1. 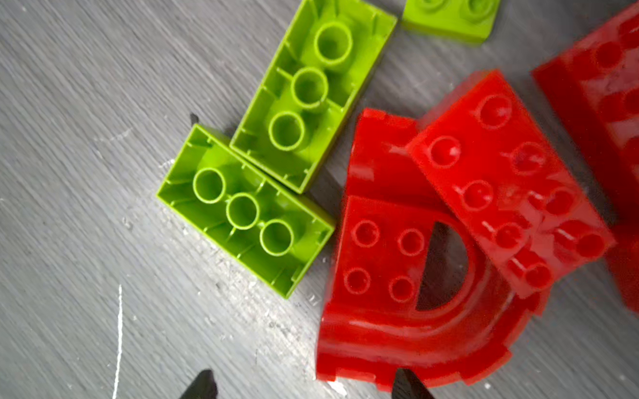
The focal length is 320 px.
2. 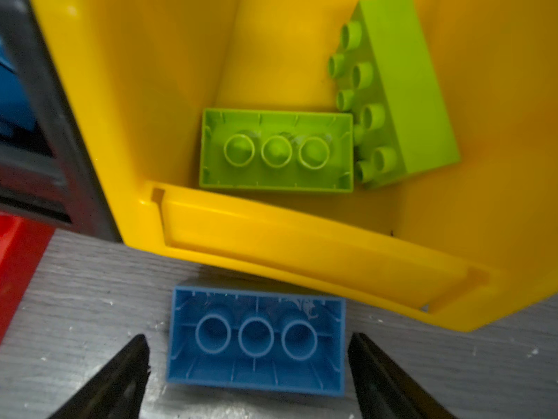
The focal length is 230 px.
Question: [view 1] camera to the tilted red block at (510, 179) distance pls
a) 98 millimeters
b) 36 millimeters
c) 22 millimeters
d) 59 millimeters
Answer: a

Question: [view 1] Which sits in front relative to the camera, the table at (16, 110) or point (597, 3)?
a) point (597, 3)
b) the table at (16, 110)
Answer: a

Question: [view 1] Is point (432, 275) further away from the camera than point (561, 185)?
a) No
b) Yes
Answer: b

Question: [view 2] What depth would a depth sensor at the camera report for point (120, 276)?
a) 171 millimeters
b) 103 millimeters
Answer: b

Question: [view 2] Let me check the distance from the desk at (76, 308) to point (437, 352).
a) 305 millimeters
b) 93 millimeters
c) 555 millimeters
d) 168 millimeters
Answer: d

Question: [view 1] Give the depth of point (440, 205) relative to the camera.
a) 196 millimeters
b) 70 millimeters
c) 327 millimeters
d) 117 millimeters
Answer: d

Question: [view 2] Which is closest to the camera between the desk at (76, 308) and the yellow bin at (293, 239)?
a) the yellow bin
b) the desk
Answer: a

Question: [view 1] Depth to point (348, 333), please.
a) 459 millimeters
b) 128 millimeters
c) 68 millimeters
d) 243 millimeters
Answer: b

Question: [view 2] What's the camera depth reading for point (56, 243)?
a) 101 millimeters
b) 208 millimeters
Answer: a

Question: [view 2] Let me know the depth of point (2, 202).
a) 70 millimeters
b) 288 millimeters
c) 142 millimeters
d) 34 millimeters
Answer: a

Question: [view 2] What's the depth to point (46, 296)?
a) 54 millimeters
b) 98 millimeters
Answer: b

